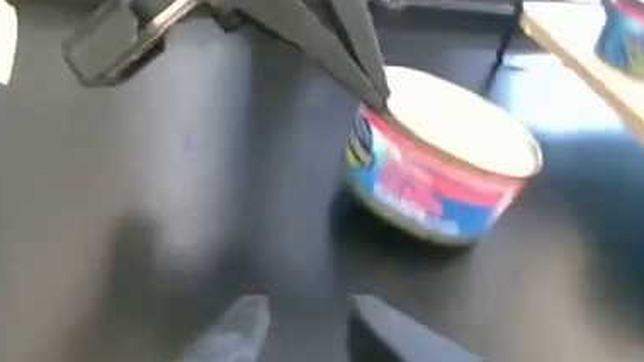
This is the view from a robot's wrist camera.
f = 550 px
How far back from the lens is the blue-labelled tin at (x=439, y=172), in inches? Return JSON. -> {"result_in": 9.2}
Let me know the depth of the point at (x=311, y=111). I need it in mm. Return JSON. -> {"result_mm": 346}
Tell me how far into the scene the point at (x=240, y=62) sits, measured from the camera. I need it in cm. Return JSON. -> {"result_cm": 38.6}
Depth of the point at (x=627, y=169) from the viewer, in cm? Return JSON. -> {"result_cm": 35.2}
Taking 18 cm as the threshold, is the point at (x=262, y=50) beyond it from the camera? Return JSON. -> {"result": true}
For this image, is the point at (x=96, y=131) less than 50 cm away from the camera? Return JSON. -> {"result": true}
